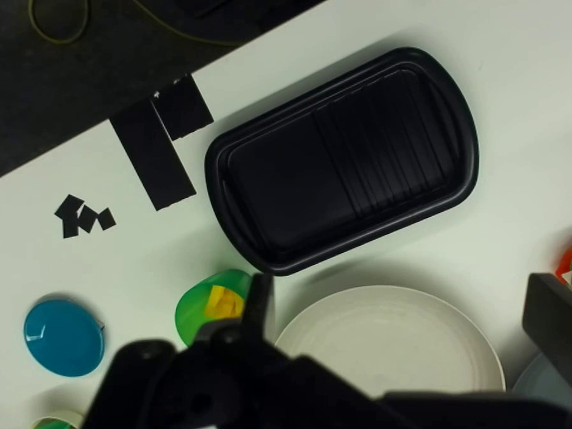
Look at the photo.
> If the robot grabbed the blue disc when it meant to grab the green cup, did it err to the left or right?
Left
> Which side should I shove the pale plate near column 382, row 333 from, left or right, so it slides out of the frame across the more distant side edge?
Right
